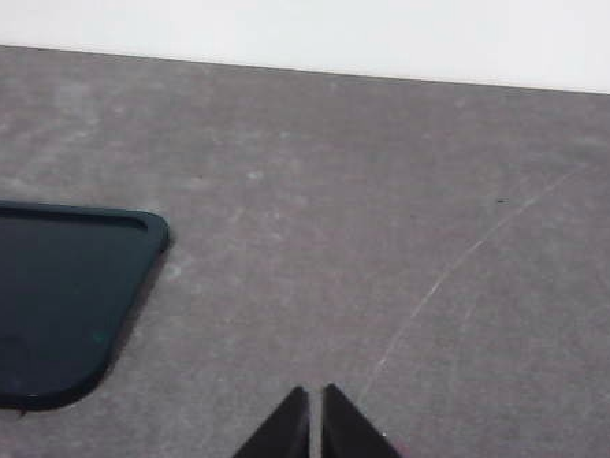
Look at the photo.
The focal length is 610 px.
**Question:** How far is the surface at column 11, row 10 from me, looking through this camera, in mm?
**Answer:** 680

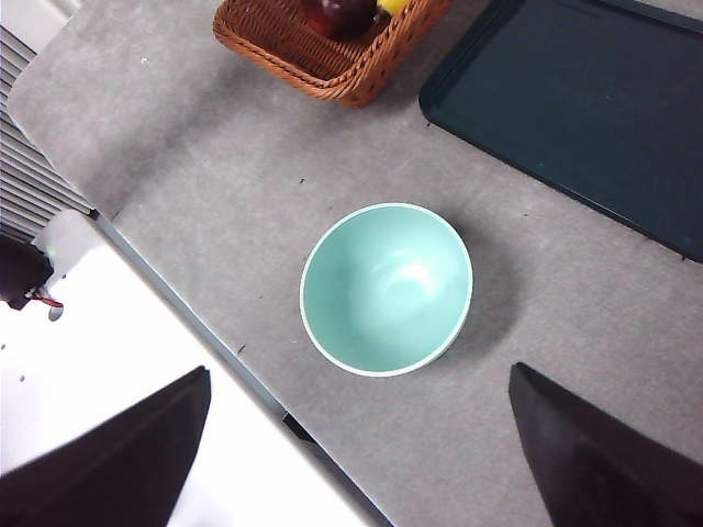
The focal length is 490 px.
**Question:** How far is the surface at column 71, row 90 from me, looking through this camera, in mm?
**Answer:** 611

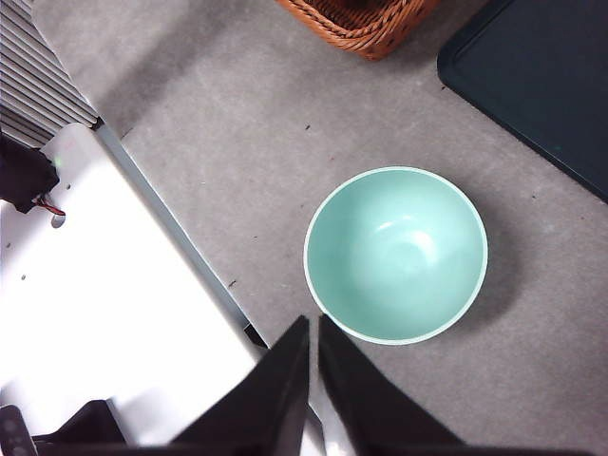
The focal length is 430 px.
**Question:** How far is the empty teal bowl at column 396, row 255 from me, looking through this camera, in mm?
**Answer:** 328

